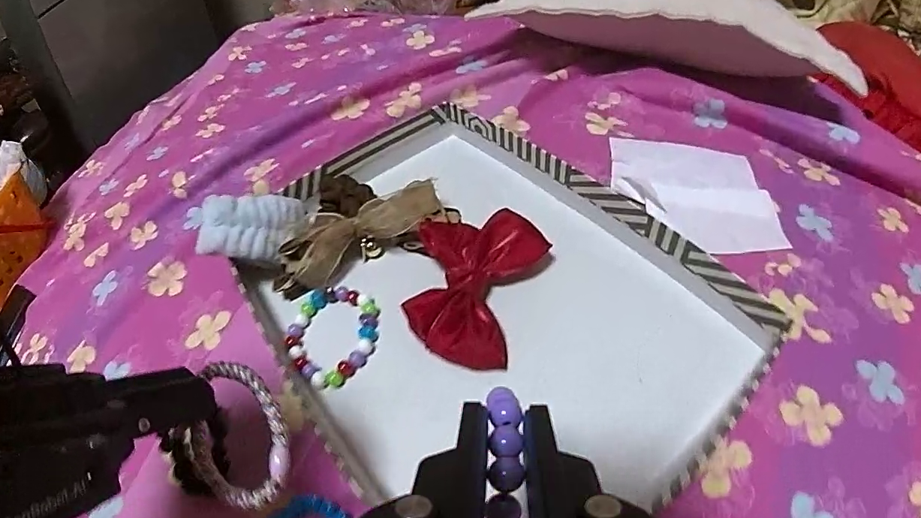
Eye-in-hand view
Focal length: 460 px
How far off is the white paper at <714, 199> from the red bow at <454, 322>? 0.225 meters
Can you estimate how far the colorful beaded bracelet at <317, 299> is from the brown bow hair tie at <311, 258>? 0.028 meters
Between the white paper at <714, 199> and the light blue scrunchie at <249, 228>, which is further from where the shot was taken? the white paper
